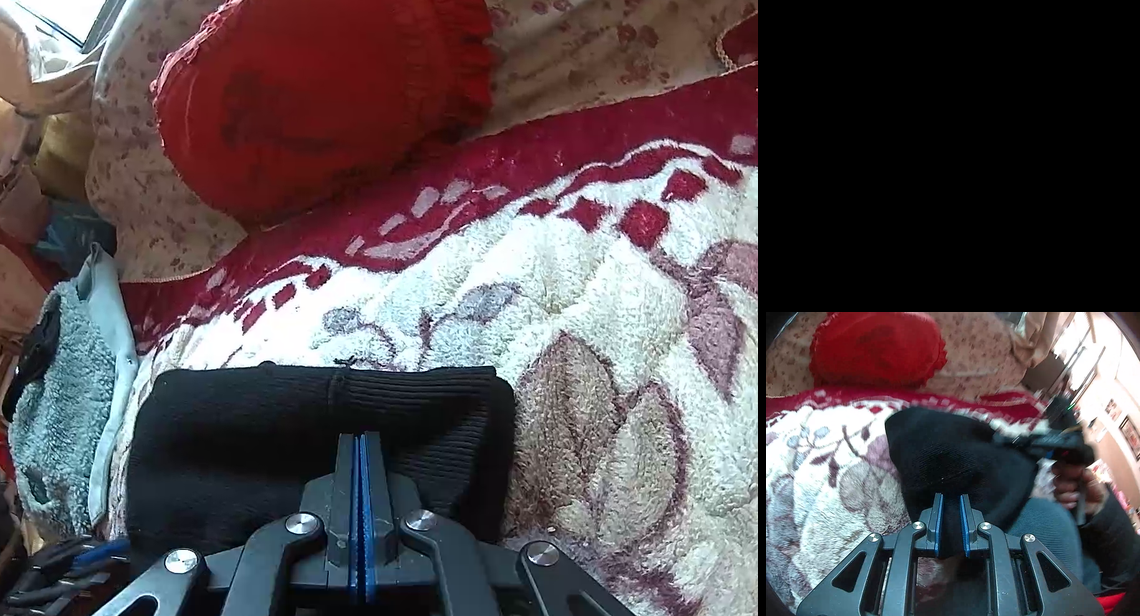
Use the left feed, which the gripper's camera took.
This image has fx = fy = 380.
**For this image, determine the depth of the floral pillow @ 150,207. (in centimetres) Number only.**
67.6

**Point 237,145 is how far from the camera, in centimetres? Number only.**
37.9

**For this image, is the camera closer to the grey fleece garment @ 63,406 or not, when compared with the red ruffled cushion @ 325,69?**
No.

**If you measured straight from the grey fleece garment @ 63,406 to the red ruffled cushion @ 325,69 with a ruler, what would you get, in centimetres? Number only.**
57.3

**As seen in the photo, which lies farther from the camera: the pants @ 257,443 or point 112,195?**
point 112,195

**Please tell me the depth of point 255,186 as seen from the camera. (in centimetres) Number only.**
41.2

